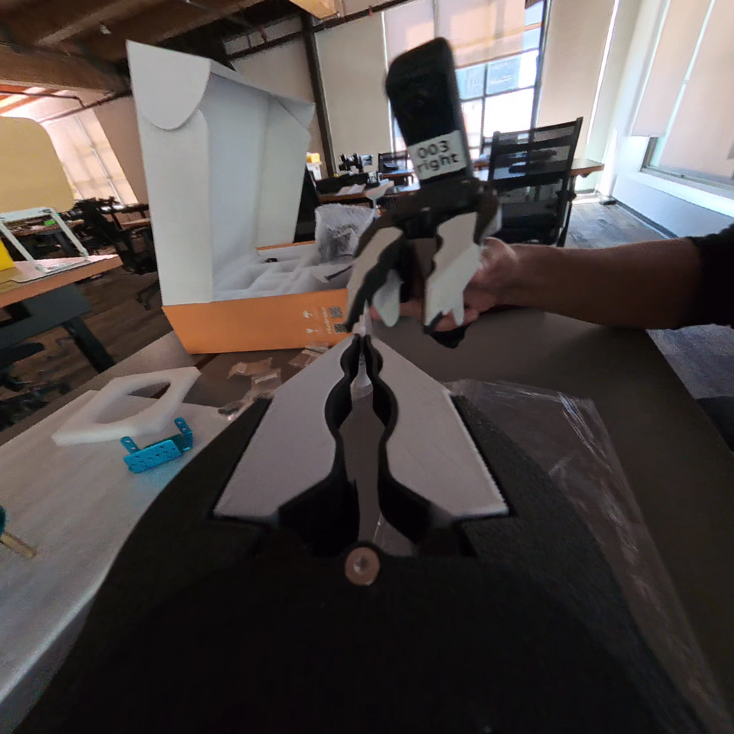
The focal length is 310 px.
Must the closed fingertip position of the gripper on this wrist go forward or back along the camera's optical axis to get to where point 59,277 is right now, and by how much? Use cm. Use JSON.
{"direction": "forward", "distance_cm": 74.5}

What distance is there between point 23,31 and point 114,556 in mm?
7900

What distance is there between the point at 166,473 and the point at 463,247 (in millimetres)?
323

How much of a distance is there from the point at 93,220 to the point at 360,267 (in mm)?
4139

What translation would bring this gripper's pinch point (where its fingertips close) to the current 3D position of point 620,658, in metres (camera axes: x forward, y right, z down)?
(-0.108, 0.037, 0.057)

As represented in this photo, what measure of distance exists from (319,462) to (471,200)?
0.216m

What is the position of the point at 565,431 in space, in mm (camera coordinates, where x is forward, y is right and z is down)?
(276, 178, 58)

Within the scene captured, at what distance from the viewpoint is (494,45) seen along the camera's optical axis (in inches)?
176.47

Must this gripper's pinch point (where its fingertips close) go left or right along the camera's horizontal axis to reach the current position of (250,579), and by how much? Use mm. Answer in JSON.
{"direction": "left", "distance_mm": 19}

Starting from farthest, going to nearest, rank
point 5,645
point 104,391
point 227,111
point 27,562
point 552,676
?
point 227,111 > point 104,391 > point 27,562 > point 5,645 > point 552,676

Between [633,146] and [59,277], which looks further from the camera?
[633,146]

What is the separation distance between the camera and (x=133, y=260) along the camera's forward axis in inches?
119.79

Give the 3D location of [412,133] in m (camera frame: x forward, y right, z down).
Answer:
(0.223, 0.033, -0.169)

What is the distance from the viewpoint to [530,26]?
428.1cm

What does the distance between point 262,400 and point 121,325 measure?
11.477 feet

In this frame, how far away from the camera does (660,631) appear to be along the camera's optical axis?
0.163m

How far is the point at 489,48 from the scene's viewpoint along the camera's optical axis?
4513 mm

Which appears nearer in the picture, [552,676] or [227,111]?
[552,676]

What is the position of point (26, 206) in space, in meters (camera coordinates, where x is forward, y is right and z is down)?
(0.884, -0.979, -0.462)

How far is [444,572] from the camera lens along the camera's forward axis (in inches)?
2.00

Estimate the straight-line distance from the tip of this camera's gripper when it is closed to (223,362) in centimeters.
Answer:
38.1

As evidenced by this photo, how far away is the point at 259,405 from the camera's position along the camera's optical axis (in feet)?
0.302

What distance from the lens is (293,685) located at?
0.040m

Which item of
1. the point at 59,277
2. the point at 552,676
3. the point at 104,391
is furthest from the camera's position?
the point at 59,277

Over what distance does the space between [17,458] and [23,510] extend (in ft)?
0.332

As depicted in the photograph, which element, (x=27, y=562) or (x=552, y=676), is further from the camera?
(x=27, y=562)

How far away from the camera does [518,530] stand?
0.061m
